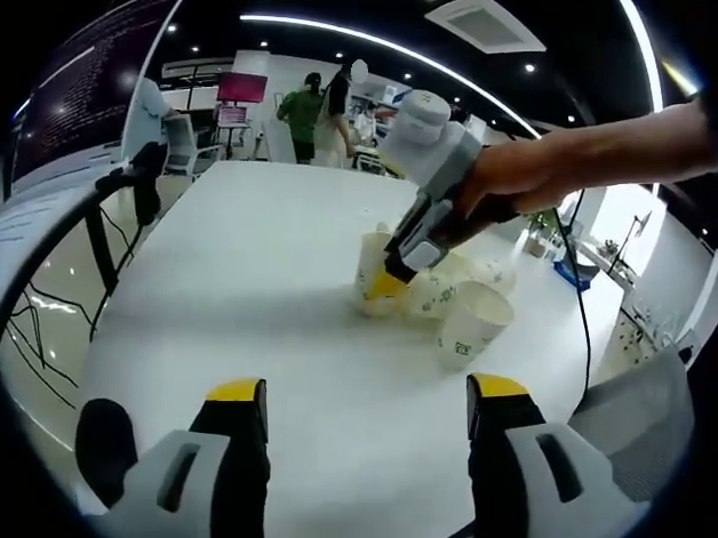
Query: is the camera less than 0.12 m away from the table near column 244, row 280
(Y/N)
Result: N
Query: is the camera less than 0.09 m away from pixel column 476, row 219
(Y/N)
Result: N
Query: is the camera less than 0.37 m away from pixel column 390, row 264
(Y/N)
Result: Y
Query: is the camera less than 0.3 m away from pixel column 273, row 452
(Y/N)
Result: Y
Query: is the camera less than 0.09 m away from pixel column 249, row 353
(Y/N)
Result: N
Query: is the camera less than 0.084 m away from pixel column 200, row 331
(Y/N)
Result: N
